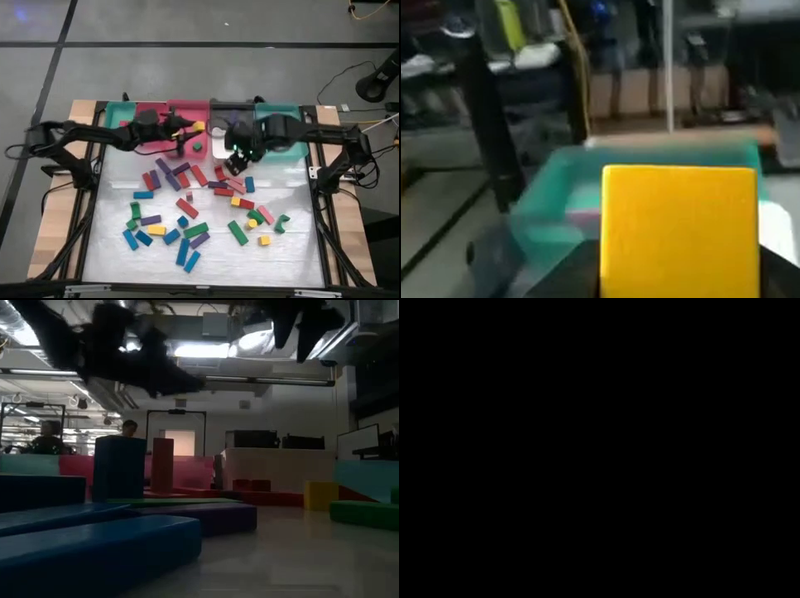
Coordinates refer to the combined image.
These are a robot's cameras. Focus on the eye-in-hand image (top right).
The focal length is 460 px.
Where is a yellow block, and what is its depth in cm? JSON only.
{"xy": [680, 249], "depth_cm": 8.6}
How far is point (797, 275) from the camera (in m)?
0.083
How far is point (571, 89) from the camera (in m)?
2.075
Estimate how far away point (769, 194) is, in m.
0.543
